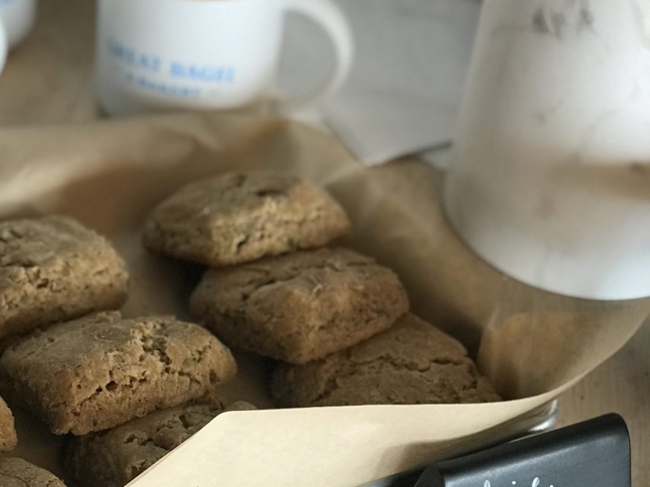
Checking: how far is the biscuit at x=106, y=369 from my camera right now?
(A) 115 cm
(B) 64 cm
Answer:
B
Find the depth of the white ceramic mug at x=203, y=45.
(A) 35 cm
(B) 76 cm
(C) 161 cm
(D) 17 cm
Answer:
B
